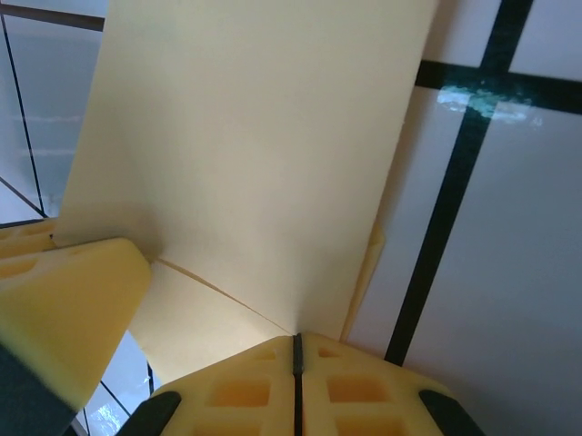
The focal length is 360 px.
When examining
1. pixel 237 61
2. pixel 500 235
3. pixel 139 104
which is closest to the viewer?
pixel 500 235

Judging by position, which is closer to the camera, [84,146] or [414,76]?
[414,76]

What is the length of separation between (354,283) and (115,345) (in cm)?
6.9

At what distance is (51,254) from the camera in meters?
0.096

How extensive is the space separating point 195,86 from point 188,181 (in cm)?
2.5

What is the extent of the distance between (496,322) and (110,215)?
0.109m

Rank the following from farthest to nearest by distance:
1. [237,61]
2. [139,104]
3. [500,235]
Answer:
[139,104] → [237,61] → [500,235]

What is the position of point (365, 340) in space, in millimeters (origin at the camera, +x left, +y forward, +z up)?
(-17, 81, -27)

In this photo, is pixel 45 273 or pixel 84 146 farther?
pixel 84 146

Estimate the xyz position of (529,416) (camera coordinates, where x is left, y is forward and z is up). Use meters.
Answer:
(-0.042, 0.063, -0.035)

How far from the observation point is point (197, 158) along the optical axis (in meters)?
0.094

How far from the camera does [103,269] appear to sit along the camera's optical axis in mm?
96

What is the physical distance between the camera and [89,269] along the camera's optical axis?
0.303ft

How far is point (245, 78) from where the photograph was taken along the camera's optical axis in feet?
0.256

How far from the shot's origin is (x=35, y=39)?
0.468 feet

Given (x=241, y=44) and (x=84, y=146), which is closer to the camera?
(x=241, y=44)

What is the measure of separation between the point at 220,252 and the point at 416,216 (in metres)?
0.056

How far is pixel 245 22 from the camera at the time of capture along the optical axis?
75mm

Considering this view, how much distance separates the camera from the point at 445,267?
65 millimetres

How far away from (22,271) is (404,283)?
0.091 m

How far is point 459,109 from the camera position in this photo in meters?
0.056

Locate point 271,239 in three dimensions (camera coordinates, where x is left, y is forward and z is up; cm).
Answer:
(0.5, 8.7, -0.4)

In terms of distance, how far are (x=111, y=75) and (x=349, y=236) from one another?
0.082 metres
